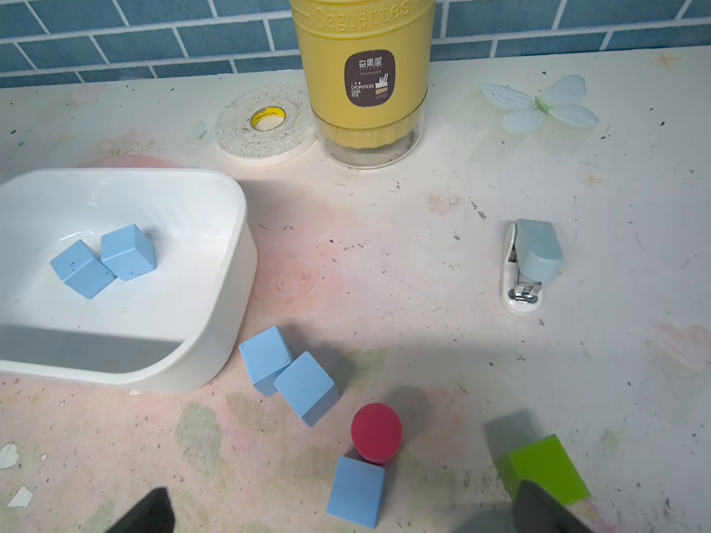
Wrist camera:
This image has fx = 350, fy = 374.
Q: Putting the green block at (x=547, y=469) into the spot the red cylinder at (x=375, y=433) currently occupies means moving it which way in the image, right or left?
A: left
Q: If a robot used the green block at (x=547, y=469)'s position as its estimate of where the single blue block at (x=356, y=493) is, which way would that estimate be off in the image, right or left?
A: right
